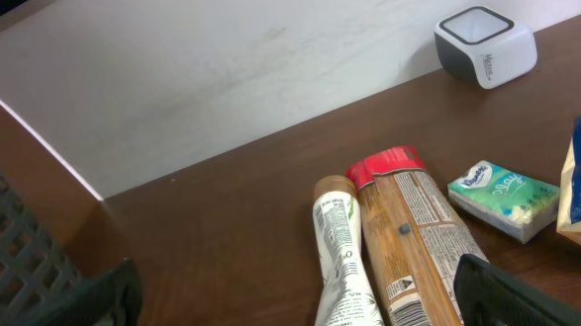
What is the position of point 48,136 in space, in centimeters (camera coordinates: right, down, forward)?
(-49.3, -5.4, 66.4)

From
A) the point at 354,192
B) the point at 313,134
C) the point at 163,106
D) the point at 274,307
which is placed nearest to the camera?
the point at 274,307

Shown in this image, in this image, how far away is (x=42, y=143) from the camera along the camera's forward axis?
0.671 meters

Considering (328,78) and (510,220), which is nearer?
(510,220)

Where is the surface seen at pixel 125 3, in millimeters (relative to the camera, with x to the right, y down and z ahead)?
(-271, -262, 530)

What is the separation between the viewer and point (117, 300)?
0.083 meters

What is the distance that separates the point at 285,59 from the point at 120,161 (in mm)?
413

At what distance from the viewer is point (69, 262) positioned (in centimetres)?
38.0

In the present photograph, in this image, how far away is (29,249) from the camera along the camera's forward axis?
338 mm

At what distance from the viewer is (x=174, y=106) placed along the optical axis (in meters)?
0.621

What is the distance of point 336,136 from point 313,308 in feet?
0.988

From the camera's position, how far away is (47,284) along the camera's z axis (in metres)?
0.345

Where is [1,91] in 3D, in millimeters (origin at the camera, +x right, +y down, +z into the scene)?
(-543, -135, 616)

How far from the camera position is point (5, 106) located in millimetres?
630

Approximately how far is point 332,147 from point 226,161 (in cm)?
23.0

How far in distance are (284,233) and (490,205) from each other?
0.709 feet

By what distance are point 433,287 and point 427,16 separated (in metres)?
0.473

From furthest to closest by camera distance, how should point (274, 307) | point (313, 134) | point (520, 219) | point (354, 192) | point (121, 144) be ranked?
point (121, 144) → point (313, 134) → point (354, 192) → point (274, 307) → point (520, 219)

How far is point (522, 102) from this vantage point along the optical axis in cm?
39.1

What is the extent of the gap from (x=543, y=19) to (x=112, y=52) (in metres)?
0.743

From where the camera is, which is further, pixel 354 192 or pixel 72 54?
pixel 72 54

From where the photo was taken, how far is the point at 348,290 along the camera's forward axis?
0.229m

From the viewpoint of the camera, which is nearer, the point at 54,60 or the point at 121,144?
the point at 54,60
